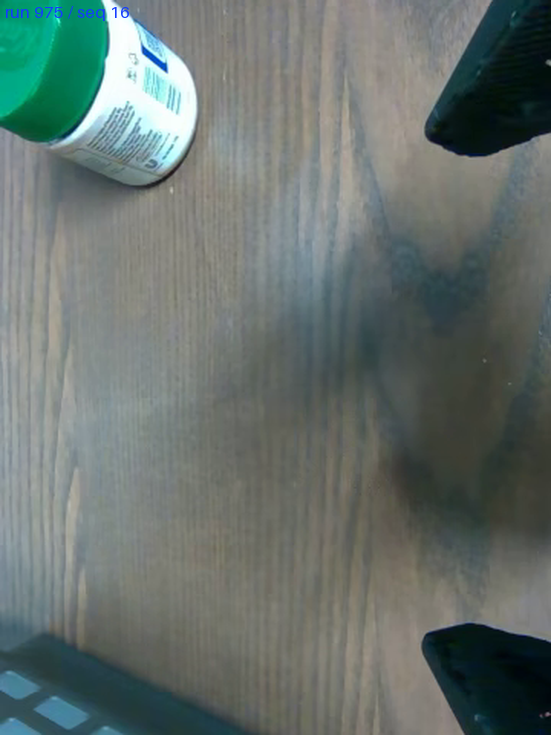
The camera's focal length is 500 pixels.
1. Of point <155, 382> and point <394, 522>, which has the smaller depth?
point <394, 522>
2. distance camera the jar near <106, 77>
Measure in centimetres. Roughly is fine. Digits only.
20
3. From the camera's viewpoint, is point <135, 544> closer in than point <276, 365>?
No.
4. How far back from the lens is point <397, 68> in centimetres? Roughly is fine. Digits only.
21
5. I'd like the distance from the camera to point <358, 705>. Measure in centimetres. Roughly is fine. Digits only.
21
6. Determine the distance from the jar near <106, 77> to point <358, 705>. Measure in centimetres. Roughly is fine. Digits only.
28
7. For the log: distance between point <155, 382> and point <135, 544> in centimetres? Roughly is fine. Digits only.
9
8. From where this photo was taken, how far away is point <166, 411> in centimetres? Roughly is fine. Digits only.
26
